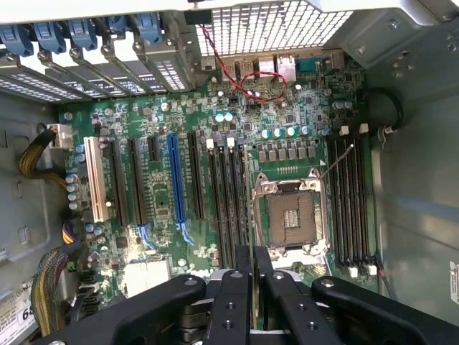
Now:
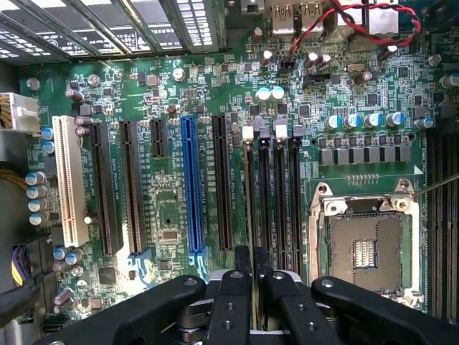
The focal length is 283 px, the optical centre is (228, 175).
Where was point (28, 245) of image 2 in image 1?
[71, 221]
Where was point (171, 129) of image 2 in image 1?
[161, 142]
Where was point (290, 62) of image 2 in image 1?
[233, 98]
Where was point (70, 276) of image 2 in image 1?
[96, 243]
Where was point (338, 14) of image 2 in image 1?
[260, 70]
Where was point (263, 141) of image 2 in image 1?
[221, 148]
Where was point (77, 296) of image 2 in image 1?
[101, 257]
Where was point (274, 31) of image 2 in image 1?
[223, 79]
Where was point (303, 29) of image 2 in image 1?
[241, 77]
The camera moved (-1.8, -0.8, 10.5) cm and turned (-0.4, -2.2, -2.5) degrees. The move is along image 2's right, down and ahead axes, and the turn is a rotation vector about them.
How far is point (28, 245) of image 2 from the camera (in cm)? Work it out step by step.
In image 1: (71, 221)
Lens distortion: small
Without the rotation = (71, 221) rotated by (0.4, 2.2, 2.5) degrees = (83, 212)
Disparity in x = 83 - 28 = 55 px
Pixels from centre = 83 - 228 = -145 px
Depth = (focal length * move right - pixels from centre * move ahead) / disparity = (283 * (-1.8) - (-145) * 10.5) / 55 = (-509.4 - (-1522.5)) / 55 = 1013.1 / 55 = 18.4 cm
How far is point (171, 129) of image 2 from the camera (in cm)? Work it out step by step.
In image 1: (161, 142)
Lens distortion: small
Without the rotation = (161, 142) rotated by (0.4, 2.2, 2.5) degrees = (174, 138)
Disparity in y = 138 - 129 = 9 px, too small to triangulate
Depth ≈ 19.5 cm
